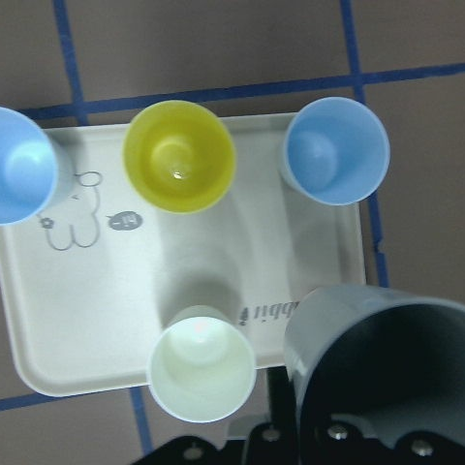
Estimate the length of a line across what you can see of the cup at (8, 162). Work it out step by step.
True size ≈ 7.5 cm
Endpoints: (8, 108), (8, 224)
Size in pixels = 224 - 108 = 116 px
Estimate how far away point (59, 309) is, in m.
0.385
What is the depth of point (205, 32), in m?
0.382
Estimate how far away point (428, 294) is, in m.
0.433
